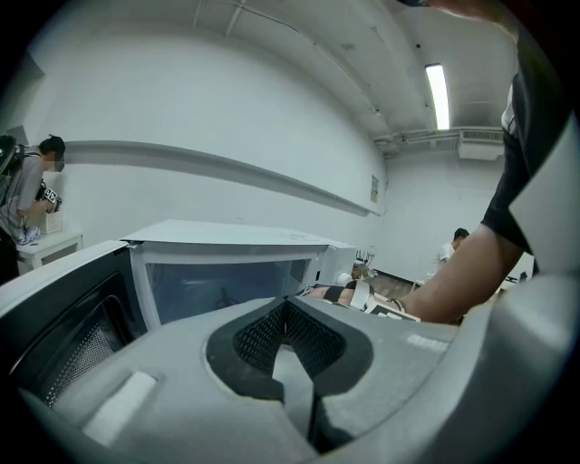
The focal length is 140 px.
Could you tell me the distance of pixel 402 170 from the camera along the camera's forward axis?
8.480 ft

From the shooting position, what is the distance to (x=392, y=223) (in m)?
2.848

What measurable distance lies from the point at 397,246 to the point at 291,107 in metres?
3.460

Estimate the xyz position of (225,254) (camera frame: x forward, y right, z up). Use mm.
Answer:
(180, -88, -33)

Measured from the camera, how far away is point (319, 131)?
58.86 inches

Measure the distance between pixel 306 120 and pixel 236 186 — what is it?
1.157 metres

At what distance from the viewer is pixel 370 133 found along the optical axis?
7.371ft

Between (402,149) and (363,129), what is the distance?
140.5 cm

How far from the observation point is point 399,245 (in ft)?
8.907

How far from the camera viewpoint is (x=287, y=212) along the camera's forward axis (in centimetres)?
158.0

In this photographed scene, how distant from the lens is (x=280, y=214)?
153.0cm

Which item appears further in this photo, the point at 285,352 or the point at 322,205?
the point at 322,205

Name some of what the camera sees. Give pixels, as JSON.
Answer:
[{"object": "microwave", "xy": [227, 264]}]

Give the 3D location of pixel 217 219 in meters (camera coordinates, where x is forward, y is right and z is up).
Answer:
(1.158, -0.638, 0.101)

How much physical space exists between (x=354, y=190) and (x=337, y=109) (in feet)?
4.430

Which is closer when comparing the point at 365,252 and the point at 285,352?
the point at 285,352

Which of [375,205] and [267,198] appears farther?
[375,205]

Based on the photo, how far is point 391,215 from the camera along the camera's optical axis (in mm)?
2865
